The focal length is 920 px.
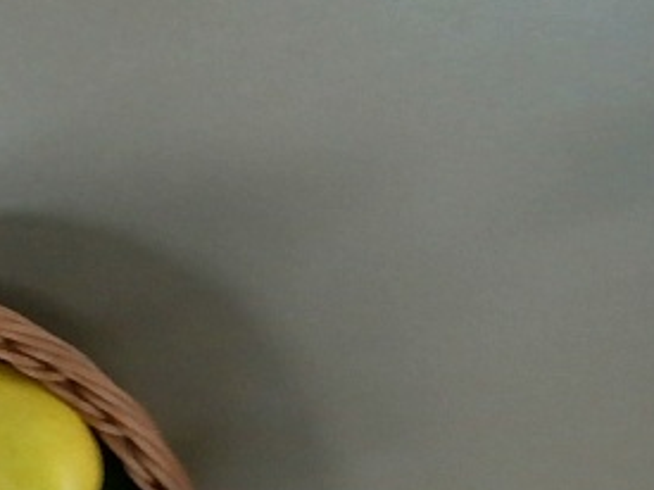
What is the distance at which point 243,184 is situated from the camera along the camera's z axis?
351mm

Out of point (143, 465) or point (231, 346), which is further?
point (231, 346)

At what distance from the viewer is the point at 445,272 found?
14.07 inches

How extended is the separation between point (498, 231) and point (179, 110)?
12.9cm

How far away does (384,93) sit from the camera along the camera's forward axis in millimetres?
344

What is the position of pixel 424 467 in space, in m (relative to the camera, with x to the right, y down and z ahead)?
(0.039, 0.090, 0.373)

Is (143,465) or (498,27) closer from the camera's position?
(143,465)

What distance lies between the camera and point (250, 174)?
350 millimetres

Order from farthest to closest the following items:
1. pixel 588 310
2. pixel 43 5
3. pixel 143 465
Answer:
pixel 588 310, pixel 43 5, pixel 143 465

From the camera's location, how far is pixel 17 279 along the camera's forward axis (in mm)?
358

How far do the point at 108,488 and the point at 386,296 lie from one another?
5.00 inches

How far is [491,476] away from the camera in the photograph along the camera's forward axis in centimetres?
37.4

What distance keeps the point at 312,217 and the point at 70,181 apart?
0.309ft

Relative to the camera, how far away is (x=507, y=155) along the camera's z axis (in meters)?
0.35

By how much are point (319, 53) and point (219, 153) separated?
0.05 m

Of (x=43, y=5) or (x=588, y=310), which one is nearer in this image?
(x=43, y=5)

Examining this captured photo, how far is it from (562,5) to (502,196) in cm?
7.2

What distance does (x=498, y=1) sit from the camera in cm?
33.8

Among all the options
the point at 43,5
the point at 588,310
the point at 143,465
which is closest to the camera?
the point at 143,465

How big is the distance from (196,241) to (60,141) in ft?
0.21

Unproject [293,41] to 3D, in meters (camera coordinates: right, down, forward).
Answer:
(-0.013, -0.075, 0.340)

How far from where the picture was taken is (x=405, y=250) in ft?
1.17

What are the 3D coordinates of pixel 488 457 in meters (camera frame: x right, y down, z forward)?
(0.065, 0.086, 0.372)
